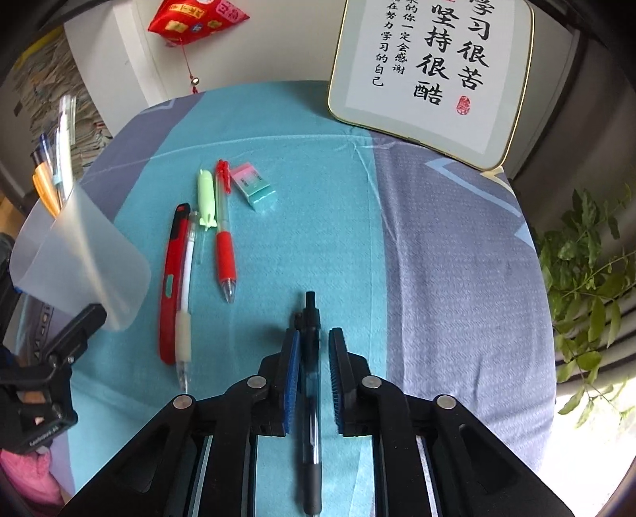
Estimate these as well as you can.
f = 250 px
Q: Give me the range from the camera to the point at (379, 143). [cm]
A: ~20.4 cm.
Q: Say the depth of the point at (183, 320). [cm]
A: ~13.2 cm.
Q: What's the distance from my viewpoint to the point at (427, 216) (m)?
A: ~0.167 m.
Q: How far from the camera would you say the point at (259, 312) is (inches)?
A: ~5.5 in.
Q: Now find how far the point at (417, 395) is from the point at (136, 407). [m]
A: ~0.177 m.
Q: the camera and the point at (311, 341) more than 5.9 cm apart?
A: Yes.
